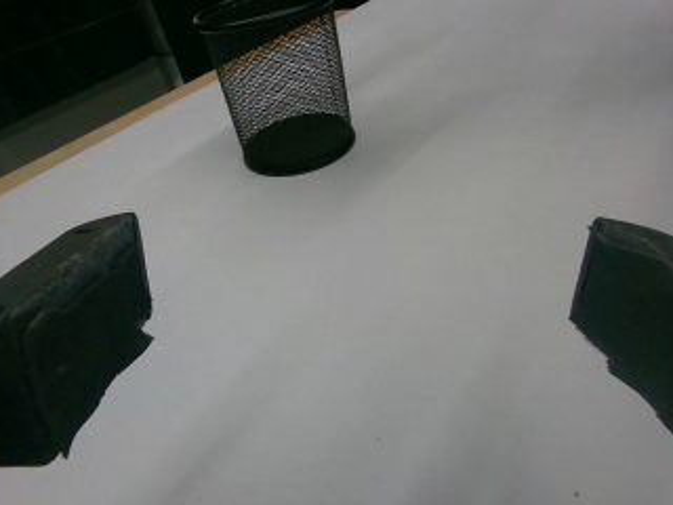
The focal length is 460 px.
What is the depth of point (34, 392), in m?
0.058
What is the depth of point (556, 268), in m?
0.203
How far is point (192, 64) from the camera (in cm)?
181.7
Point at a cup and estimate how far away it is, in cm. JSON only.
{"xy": [289, 89], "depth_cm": 28.1}
